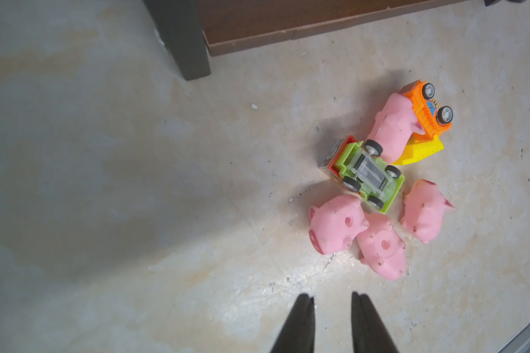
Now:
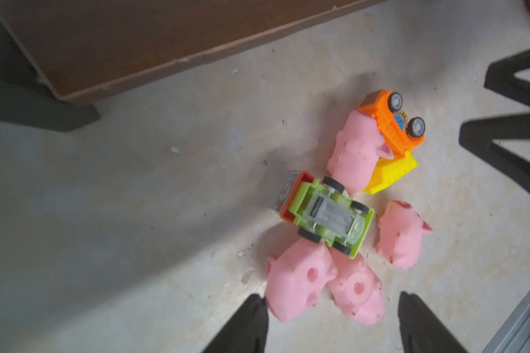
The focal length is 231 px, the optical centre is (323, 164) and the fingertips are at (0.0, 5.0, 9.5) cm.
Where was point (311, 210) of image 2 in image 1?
[354, 164]
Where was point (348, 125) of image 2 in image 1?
[388, 105]
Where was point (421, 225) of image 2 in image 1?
[444, 201]
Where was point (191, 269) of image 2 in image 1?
[253, 203]
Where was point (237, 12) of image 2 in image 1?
[320, 3]
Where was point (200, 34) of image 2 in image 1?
[295, 15]
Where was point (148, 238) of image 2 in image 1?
[227, 170]
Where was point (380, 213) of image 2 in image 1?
[407, 191]
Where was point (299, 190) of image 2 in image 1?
[345, 148]
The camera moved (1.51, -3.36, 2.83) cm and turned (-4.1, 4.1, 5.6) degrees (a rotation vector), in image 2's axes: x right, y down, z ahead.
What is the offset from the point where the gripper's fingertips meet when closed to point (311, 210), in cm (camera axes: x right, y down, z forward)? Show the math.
Same point in image 1: (354, 164)
Lens distortion: small
Corrected for the turn = (354, 164) rotated by (4.1, -4.1, -5.6) degrees = (336, 145)
Disparity in y = 145 - 210 = -65 px
Pixels from centre = 145 - 164 = -19 px
Depth = (focal length * move down - pixels from centre * move ahead) / disparity = (231 * (-3.36) - (-19) * 2.83) / (-65) = (-776.16 - (-53.77)) / (-65) = -722.39 / (-65) = 11.1 cm
Right of the camera ~ -0.6 cm
Down from the camera ~ 2.0 cm
Offset = (right, down, depth) - fingertips = (-0.6, 2.0, 11.1) - (0.0, 5.0, 9.5) = (-0.6, -3.0, 1.6) cm
Between the fingers? no
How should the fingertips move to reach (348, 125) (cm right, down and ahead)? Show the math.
Same point in image 1: (388, 105)
Lens distortion: small
Corrected for the turn = (388, 105) rotated by (4.1, -4.1, -5.6) degrees = (365, 83)
Disparity in y = 83 - 125 = -42 px
Pixels from centre = 83 - 164 = -81 px
Depth = (focal length * move down - pixels from centre * move ahead) / disparity = (231 * (-3.36) - (-81) * 2.83) / (-42) = (-776.16 - (-229.23)) / (-42) = -546.93 / (-42) = 13.0 cm
Right of the camera ~ 1.4 cm
Down from the camera ~ -2.0 cm
Offset = (right, down, depth) - fingertips = (1.4, -2.0, 13.0) - (0.0, 5.0, 9.5) = (1.4, -7.0, 3.5) cm
Between the fingers? no
